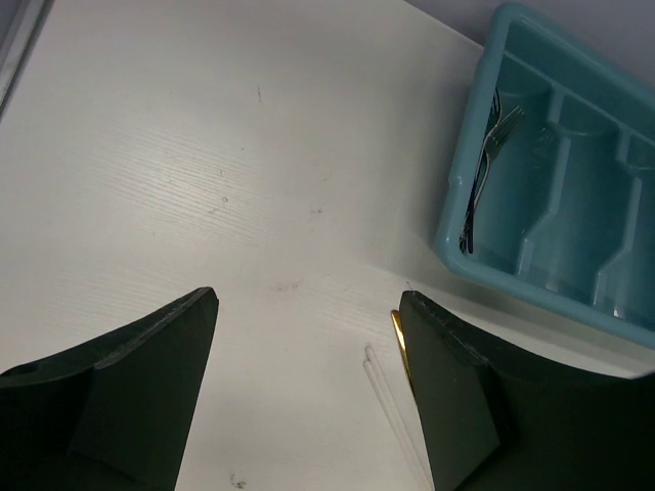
between point 96,286 and point 335,431 which is further from camera
Answer:
Point 335,431
how far point 438,233 from point 206,281
Answer:
22.0 centimetres
Between point 438,233 and point 642,342, how much farther out is the latter?
Answer:
7.0 centimetres
Give the depth of point 555,225 relative to the camera.
Answer:
50.7 centimetres
How far is point 285,347 from where the picture was taken?
Answer:
39.5 centimetres
Based on this photo, what's the distance between point 642,342 and point 96,286?
Answer:
56.0 centimetres
How far do you reckon point 555,225 is from point 335,431?
Answer:
37.1 centimetres
